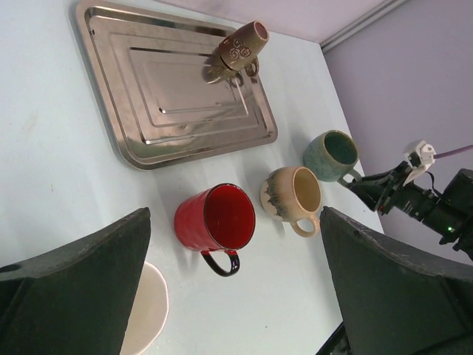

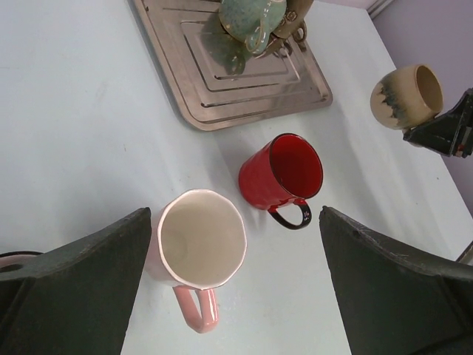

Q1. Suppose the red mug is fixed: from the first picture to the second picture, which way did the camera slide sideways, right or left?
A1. left

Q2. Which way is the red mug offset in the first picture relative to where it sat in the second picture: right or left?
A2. left

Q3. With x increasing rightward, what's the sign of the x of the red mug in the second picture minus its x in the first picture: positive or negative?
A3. positive

